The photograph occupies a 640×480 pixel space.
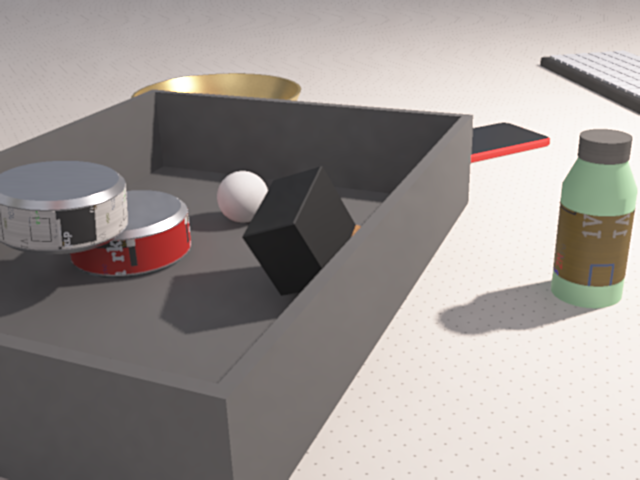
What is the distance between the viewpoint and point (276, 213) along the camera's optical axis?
0.475 meters

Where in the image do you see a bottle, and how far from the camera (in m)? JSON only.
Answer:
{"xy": [595, 221], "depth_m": 0.459}

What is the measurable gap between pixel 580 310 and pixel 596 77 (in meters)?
0.582

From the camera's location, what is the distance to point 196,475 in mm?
304

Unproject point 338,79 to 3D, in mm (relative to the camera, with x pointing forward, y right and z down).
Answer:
(1071, 25, -220)

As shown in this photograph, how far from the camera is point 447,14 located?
1.569 m

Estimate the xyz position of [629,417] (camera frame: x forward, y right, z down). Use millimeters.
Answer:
(384, 152, 87)

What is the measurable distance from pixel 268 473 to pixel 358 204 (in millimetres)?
343

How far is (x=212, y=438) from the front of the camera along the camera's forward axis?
0.292m

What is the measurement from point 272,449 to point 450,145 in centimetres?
29.8

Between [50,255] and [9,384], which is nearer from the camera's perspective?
[9,384]

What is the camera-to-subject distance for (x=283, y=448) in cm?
33.9

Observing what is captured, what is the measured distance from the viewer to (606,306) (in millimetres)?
483

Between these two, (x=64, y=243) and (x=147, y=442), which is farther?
(x=64, y=243)

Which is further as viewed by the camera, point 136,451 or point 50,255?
point 50,255

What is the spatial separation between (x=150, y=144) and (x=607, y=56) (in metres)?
0.679

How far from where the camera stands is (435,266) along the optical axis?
0.541 metres

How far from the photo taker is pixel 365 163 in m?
0.661
